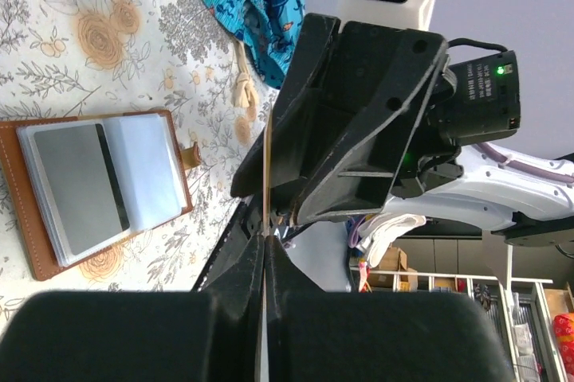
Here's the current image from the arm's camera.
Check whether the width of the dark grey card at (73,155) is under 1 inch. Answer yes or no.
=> no
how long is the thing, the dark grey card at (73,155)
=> roughly 3.3 inches
